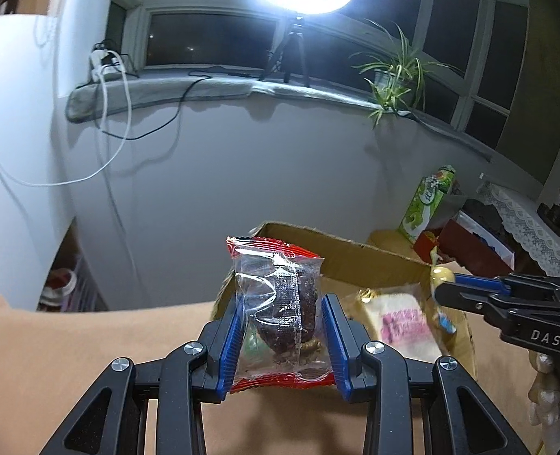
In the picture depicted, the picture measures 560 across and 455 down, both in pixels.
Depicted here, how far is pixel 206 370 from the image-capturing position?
69 millimetres

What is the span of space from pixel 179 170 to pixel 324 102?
38.4 centimetres

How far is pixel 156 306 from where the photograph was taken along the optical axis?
0.797m

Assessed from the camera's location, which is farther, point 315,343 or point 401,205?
point 401,205

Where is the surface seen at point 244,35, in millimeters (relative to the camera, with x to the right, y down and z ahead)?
(-183, -972, 977)

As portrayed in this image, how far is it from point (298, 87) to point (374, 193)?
1.419 ft

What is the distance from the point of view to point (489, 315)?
108 millimetres

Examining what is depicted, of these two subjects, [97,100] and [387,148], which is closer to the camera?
[97,100]

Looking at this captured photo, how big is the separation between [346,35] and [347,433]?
1565 mm

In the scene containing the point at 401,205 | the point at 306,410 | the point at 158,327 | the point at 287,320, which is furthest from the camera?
the point at 401,205

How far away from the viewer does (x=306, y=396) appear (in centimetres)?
19.5

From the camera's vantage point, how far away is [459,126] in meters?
1.597

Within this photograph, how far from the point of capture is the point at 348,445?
0.509ft

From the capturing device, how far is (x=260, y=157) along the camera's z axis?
59.5 centimetres

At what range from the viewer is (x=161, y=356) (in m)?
0.198

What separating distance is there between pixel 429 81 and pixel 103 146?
1.938m

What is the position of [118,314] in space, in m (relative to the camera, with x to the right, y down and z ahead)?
(-0.179, 0.094, 0.221)
